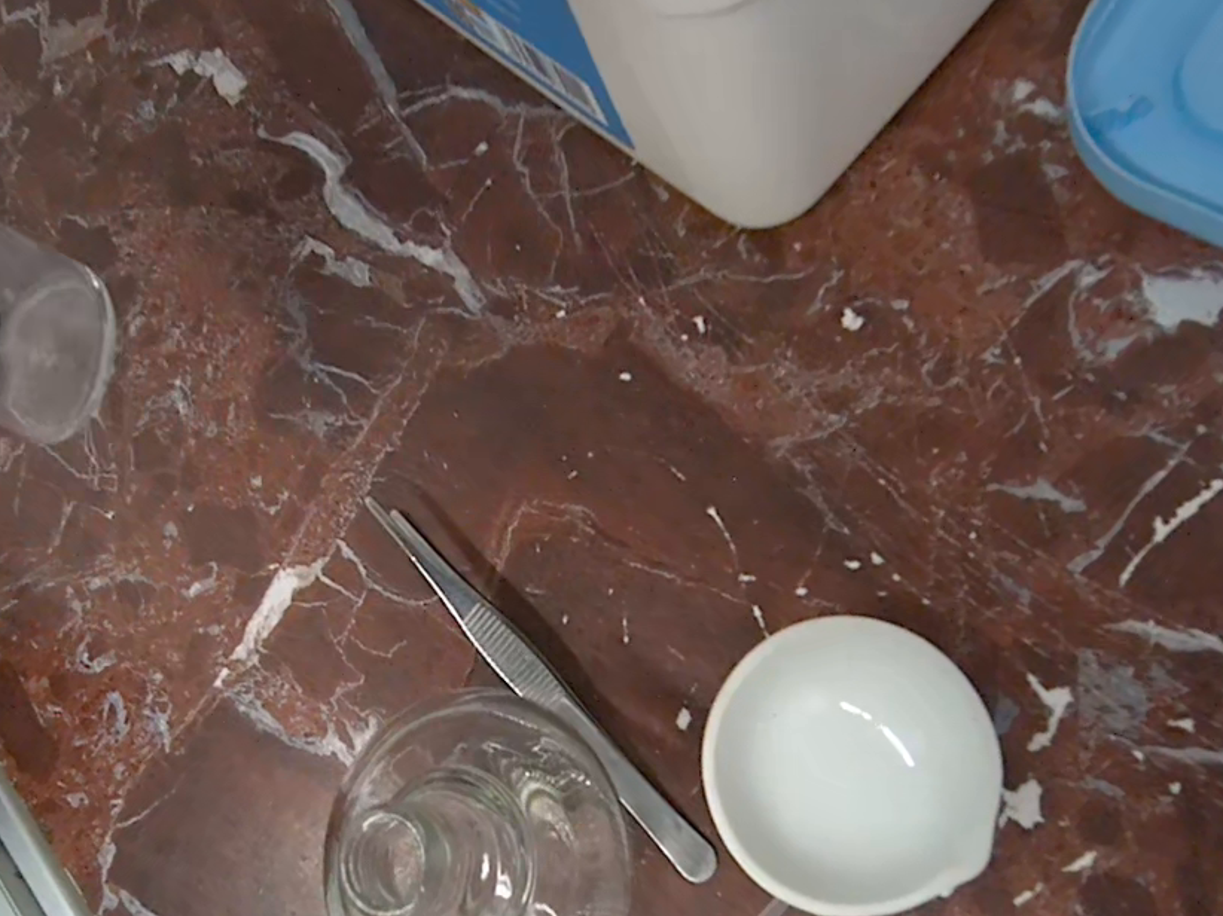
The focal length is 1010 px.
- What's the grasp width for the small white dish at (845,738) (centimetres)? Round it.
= 7
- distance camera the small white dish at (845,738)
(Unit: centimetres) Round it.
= 24
